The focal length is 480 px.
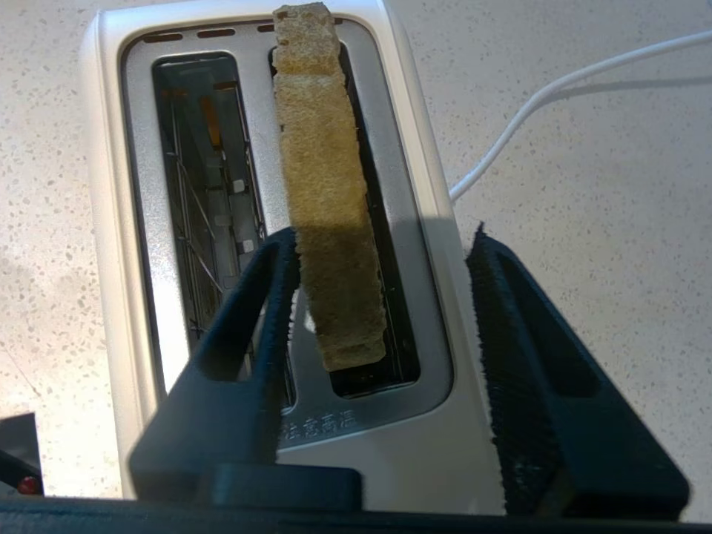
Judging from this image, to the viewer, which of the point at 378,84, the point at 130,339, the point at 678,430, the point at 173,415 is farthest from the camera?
the point at 678,430

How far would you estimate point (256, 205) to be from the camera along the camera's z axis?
16.3cm

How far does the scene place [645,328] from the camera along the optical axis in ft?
1.18

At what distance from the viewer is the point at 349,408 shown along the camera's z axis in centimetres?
15.1

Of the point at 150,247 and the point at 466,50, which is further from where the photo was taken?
the point at 466,50

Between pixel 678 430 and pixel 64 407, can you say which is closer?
pixel 64 407

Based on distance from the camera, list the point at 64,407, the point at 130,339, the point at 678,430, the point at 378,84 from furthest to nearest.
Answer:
1. the point at 678,430
2. the point at 64,407
3. the point at 378,84
4. the point at 130,339

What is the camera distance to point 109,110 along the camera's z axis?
160mm

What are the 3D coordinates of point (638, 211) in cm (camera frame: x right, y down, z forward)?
(22.0, -4.4, 38.0)

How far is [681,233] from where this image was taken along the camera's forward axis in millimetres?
382

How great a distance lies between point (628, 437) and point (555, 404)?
0.01 metres

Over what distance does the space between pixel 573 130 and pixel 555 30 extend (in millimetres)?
90

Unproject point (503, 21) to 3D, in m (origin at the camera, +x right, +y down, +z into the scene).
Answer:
(0.120, -0.202, 0.393)

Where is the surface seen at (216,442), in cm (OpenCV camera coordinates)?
(-2.0, 2.6, 6.9)

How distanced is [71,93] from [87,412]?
212 millimetres

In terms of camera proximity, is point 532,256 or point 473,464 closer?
point 473,464

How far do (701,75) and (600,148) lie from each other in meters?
0.13

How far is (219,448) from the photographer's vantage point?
0.07 metres

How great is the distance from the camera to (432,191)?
0.17 m

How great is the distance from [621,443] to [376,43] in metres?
0.16

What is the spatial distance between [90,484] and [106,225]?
20.1 centimetres

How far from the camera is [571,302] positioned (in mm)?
354

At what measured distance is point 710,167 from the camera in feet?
1.31
